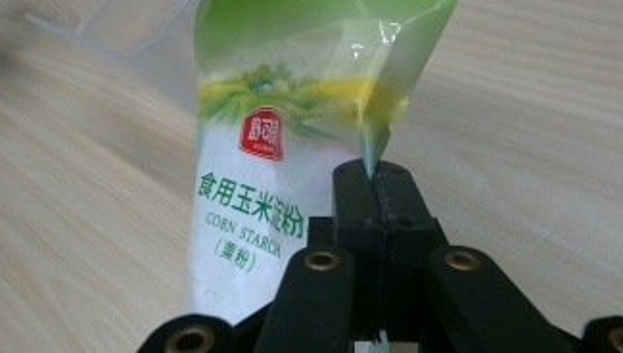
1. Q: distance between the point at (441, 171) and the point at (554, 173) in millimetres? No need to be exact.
approx. 57 millimeters
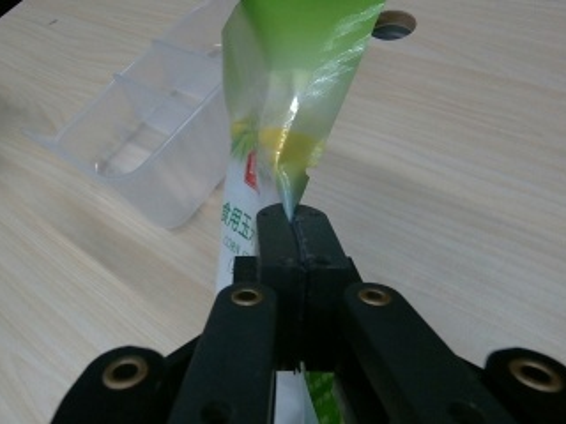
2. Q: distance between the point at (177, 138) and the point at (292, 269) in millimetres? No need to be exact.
approx. 191 millimeters
